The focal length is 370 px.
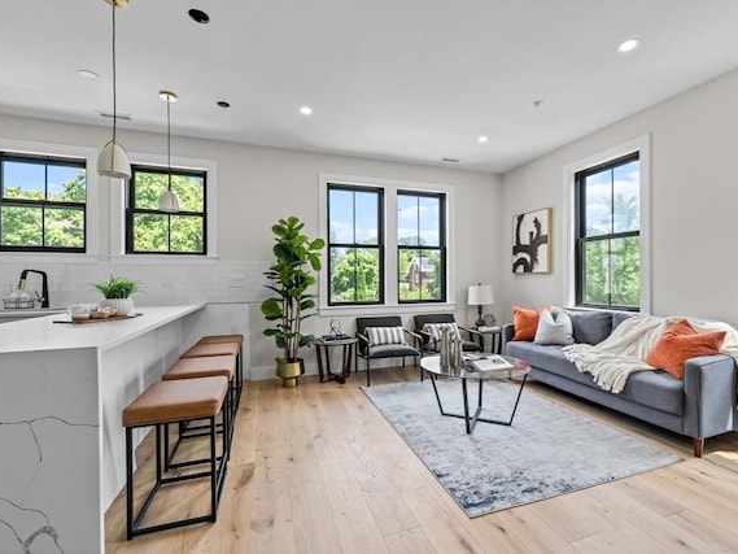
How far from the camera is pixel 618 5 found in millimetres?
2106

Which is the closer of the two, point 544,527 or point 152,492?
point 544,527

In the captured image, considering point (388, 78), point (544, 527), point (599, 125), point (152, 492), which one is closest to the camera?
point (544, 527)

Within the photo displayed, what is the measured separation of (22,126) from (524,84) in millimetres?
4824

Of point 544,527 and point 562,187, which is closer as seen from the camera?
point 544,527

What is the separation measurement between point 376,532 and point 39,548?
1326mm

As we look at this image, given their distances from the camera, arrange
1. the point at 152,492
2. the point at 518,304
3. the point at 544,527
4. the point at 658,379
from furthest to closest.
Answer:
the point at 518,304
the point at 658,379
the point at 152,492
the point at 544,527

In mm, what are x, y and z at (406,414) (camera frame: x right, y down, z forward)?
(334, 1199, 3191)

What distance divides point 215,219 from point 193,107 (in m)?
1.24

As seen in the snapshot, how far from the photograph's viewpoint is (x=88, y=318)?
2322mm

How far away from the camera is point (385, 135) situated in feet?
13.6

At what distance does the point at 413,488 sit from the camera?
208 cm

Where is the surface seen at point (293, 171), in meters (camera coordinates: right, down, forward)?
(-0.93, -1.31, 4.64)

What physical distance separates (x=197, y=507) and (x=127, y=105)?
3483 mm

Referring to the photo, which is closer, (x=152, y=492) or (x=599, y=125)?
(x=152, y=492)

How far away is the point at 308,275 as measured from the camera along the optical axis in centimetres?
417

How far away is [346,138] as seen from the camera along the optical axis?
13.9 ft

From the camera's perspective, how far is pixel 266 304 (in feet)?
13.5

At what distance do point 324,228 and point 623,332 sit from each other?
11.3ft

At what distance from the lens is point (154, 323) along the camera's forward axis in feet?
7.02

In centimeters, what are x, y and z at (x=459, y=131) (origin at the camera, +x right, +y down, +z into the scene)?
(101, -161, 403)

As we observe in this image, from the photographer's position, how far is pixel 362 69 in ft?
9.42

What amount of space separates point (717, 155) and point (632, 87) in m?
0.88
